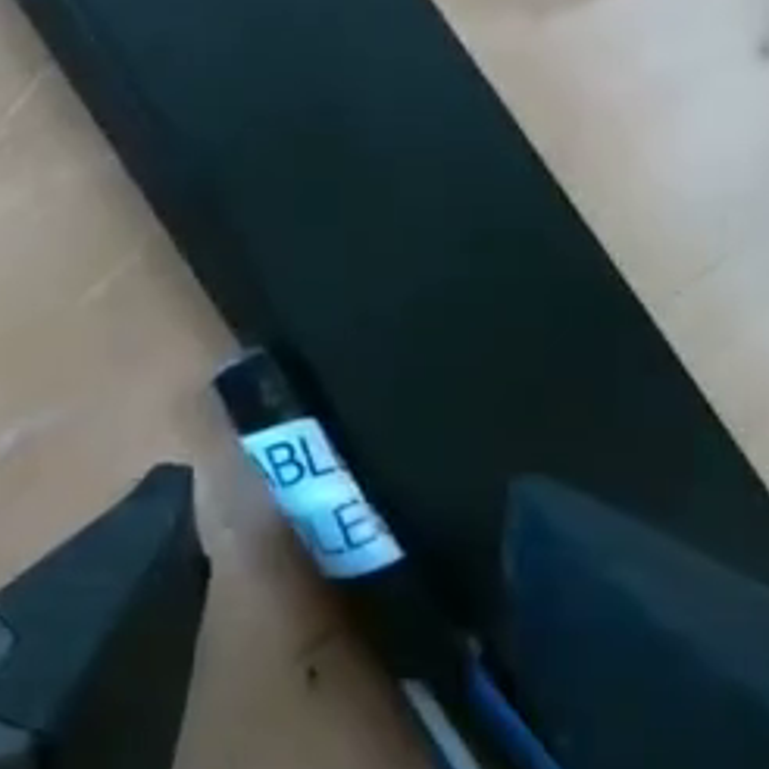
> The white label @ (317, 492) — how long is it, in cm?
1.6
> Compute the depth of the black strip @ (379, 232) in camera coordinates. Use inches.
4.4
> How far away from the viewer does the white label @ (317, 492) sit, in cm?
9.9
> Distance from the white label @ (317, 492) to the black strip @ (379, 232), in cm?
3.1
